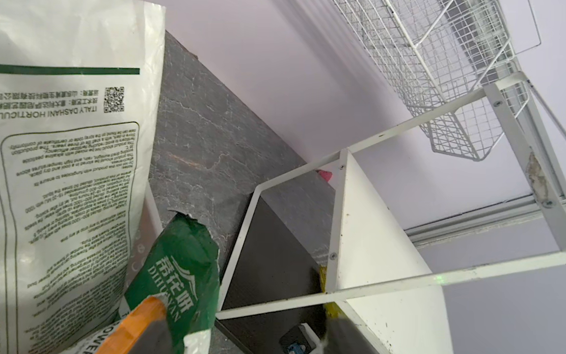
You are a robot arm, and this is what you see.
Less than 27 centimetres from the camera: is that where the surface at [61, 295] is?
Yes
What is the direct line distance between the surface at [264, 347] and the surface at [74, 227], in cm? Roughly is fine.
34 centimetres
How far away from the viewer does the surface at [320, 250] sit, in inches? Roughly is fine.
27 inches
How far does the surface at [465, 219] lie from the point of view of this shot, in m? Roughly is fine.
0.90 metres
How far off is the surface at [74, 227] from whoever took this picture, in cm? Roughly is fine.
19 centimetres
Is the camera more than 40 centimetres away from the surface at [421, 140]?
Yes
